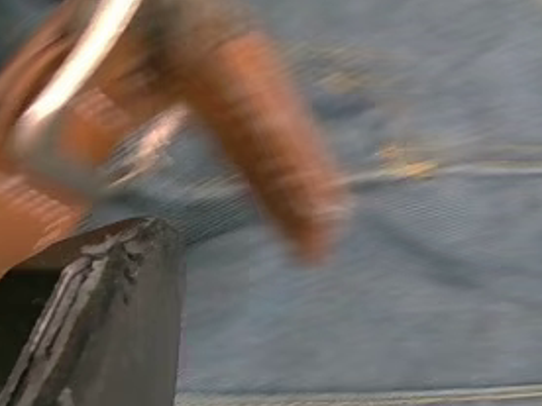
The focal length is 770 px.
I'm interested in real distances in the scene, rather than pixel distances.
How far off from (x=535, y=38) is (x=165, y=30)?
0.216 meters

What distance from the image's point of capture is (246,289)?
0.650 feet

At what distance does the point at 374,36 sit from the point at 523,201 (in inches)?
3.01

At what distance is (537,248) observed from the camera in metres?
0.257

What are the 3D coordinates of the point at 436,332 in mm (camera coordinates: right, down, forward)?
(50, 39, 228)

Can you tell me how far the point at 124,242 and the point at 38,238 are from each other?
0.109 feet

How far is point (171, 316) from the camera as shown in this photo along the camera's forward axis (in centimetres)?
10.1

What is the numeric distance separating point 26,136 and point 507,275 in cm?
18.1

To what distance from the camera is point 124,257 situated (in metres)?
0.086

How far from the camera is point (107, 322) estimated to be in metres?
0.076

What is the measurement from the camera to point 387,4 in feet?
0.842

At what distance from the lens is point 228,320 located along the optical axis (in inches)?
7.63

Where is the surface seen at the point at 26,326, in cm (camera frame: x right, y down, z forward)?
(-2.1, 1.1, 7.2)

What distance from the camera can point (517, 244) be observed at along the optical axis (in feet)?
0.831
